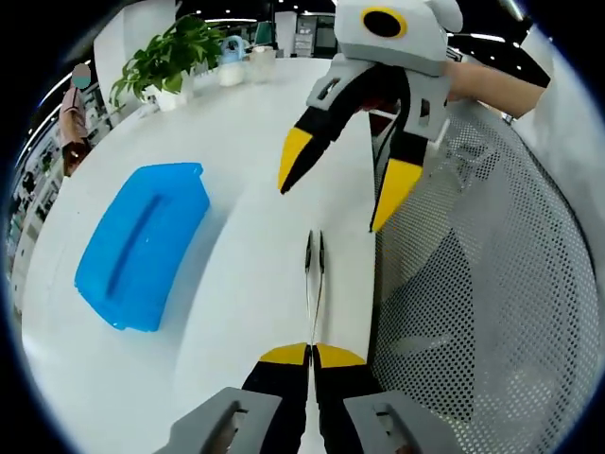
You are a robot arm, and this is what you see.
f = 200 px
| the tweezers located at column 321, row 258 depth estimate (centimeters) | 18 |
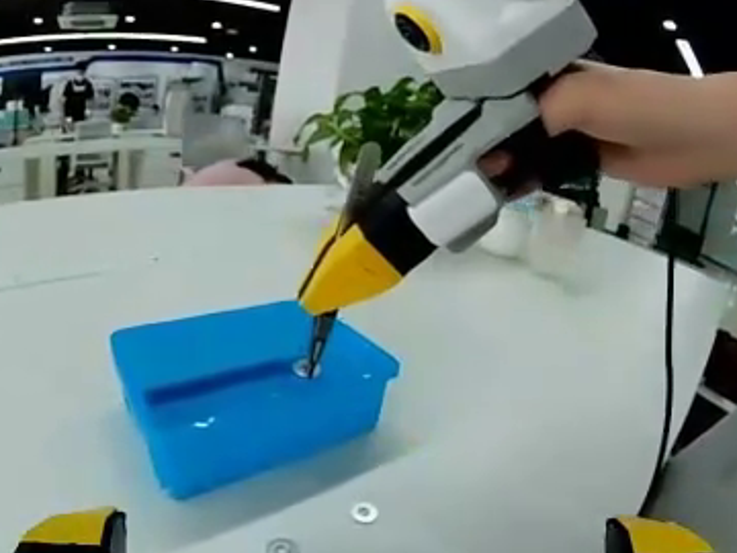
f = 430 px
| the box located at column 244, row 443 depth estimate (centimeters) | 22 |
